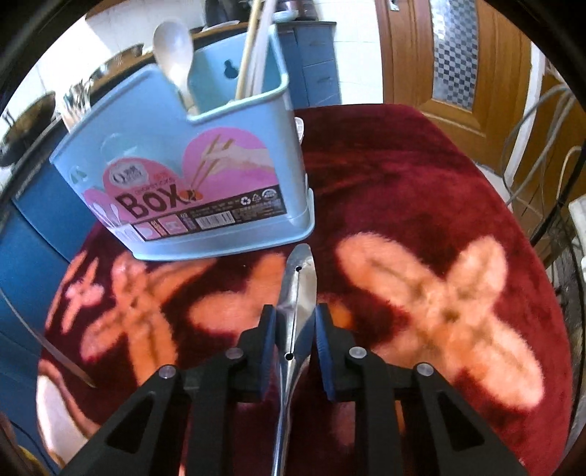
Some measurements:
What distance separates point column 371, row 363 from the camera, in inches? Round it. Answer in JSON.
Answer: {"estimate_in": 3}
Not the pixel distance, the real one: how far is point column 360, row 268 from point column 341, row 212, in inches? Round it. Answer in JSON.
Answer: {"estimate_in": 2}
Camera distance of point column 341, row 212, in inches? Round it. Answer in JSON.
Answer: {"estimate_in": 7}
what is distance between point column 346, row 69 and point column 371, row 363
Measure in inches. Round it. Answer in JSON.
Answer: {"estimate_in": 61}
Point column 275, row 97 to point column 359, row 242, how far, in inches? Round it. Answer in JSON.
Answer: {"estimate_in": 4}
